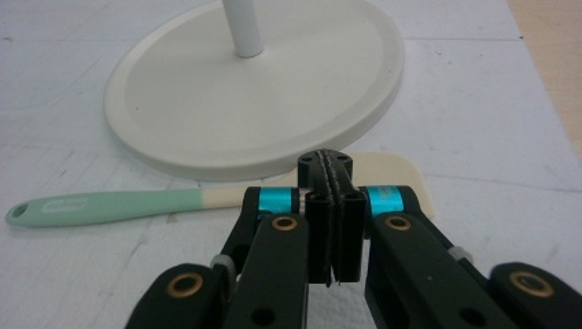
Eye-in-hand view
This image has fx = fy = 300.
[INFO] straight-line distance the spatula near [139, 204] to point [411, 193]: 13 centimetres.
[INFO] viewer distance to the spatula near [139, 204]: 15 centimetres.
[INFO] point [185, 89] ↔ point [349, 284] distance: 16 centimetres.
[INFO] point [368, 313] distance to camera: 11 centimetres.
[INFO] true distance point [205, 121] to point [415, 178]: 12 centimetres.
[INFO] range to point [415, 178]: 14 centimetres.
